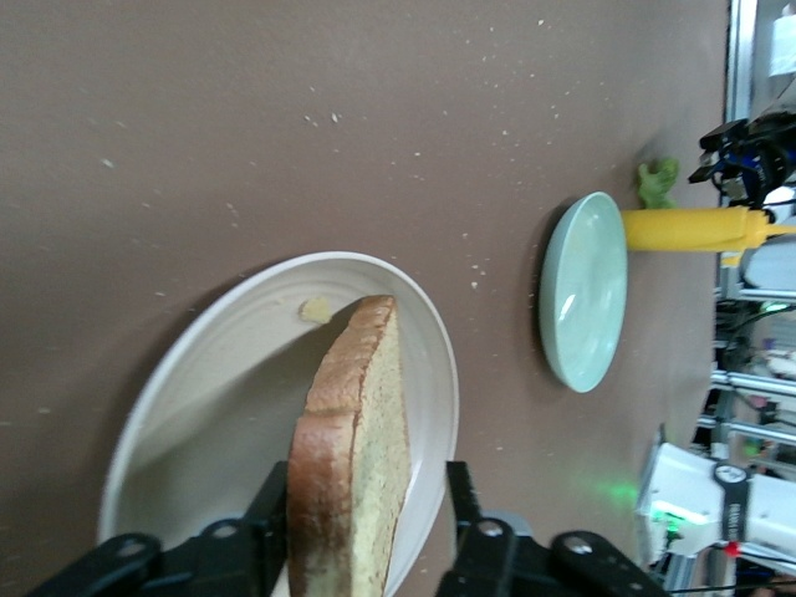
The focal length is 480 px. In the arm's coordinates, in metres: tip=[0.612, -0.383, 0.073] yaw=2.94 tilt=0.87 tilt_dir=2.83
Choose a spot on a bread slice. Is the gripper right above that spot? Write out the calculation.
Bread slice: pixel (355, 462)
Where the gripper would land: (371, 485)
Gap right in the picture ≈ -0.020 m
Gap up in the picture ≈ 0.021 m
Picture right, in the arm's axes = (cos(yaw), sin(yaw)) = (cos(2.94), sin(2.94)) = (-0.980, 0.200)
Picture up, in the arm's axes = (-sin(yaw), cos(yaw)) = (-0.200, -0.980)
Move = gap right · picture right + gap up · picture up = -0.020 · (-0.980, 0.200) + 0.021 · (-0.200, -0.980) = (0.015, -0.025) m
Target = tip + move = (0.612, -0.383) + (0.015, -0.025) = (0.627, -0.408) m
Length of the move = √(0.015² + (-0.025)²) = 0.029 m
Lined up (within 0.02 m)? 0.029 ≥ 0.02, so no
